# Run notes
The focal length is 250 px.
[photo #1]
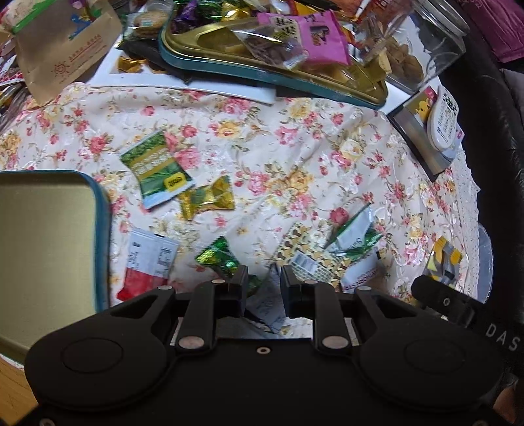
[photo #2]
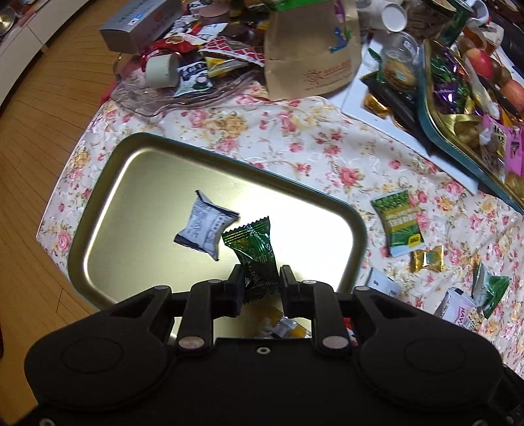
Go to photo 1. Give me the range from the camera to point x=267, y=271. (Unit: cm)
22.7 centimeters.
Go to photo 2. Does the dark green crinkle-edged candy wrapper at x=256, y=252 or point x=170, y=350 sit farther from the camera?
The dark green crinkle-edged candy wrapper at x=256, y=252.
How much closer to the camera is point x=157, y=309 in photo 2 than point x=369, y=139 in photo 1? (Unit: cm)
21.0 centimeters.
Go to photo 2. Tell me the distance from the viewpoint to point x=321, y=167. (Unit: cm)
27.0 centimeters.
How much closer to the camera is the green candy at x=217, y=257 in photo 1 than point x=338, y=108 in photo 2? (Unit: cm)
6.3 centimeters.
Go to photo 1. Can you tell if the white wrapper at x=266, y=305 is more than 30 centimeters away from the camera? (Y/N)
N.
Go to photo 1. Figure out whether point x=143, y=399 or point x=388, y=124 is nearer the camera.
Point x=143, y=399.
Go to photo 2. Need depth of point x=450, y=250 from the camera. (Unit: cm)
24.6 centimeters.
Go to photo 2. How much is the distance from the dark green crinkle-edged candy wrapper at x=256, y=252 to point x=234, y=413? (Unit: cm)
10.7 centimeters.
